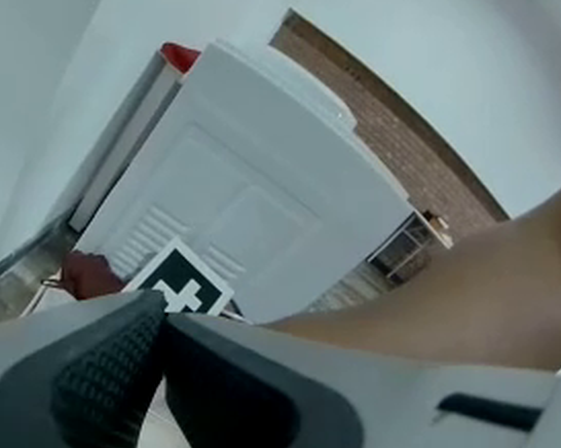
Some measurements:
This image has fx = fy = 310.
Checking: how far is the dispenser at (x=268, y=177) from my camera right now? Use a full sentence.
The camera sees the dispenser at (x=268, y=177) at a depth of 31.4 cm.
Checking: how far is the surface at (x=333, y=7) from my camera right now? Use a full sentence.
The camera sees the surface at (x=333, y=7) at a depth of 234.2 cm.
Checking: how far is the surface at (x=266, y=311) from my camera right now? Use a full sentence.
The camera sees the surface at (x=266, y=311) at a depth of 40.1 cm.
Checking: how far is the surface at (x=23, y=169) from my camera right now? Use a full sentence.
The camera sees the surface at (x=23, y=169) at a depth of 41.5 cm.
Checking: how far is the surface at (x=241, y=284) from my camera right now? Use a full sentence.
The camera sees the surface at (x=241, y=284) at a depth of 37.8 cm.
